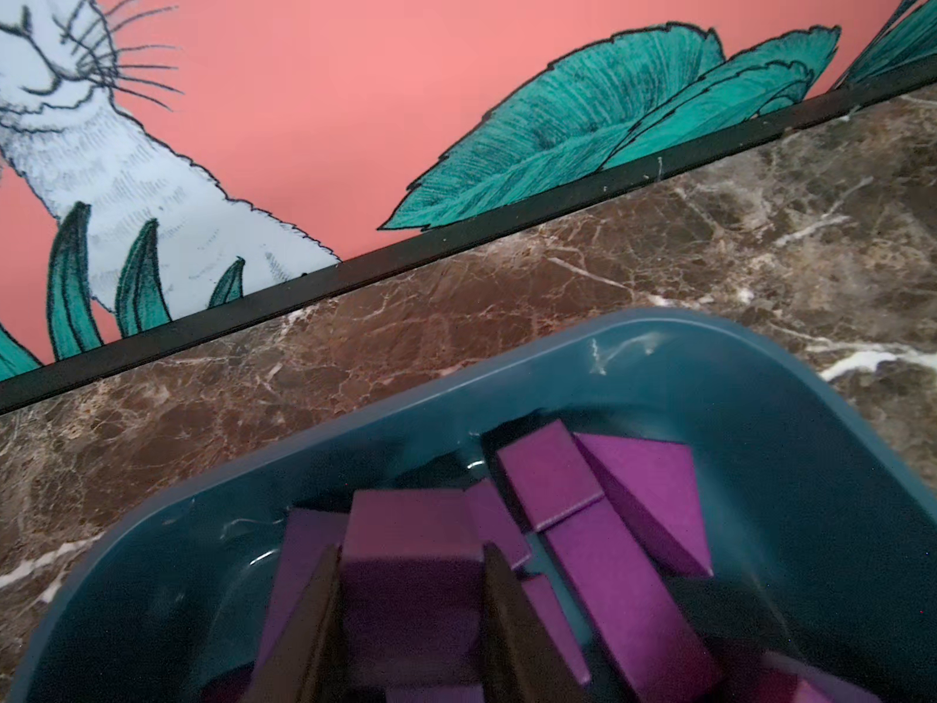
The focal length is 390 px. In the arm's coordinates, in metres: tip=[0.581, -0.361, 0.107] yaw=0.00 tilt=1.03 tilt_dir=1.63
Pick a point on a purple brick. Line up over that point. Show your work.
Purple brick: pixel (655, 648)
Where the gripper would land: (413, 564)
Offset right in the picture ≈ 0.075 m
Offset up in the picture ≈ -0.020 m
Picture right, in the arm's axes = (cos(yaw), sin(yaw)) = (cos(0.00), sin(0.00)) = (1.000, 0.000)
Picture up, in the arm's axes = (-sin(yaw), cos(yaw)) = (0.000, 1.000)
Move = offset right × picture right + offset up × picture up = 0.075 × (1.000, 0.000) + (-0.020) × (0.000, 1.000) = (0.075, -0.020) m
Target = tip + move = (0.581, -0.361) + (0.075, -0.020) = (0.656, -0.381) m
Length of the move = √(0.075² + (-0.020)²) = 0.078 m
Lined up before moving (within 0.02 m)? 0.078 ≥ 0.02, so no
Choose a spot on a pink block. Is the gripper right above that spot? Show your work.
Pink block: pixel (643, 470)
Where the gripper would land: (413, 564)
Offset right in the picture ≈ 0.079 m
Offset up in the picture ≈ 0.031 m
Picture right, in the arm's axes = (cos(yaw), sin(yaw)) = (cos(0.00), sin(0.00)) = (1.000, 0.000)
Picture up, in the arm's axes = (-sin(yaw), cos(yaw)) = (0.000, 1.000)
Move = offset right × picture right + offset up × picture up = 0.079 × (1.000, 0.000) + 0.031 × (0.000, 1.000) = (0.079, 0.031) m
Target = tip + move = (0.581, -0.361) + (0.079, 0.031) = (0.660, -0.330) m
Length of the move = √(0.079² + 0.031²) = 0.085 m
Lined up (within 0.02 m)? 0.085 ≥ 0.02, so no
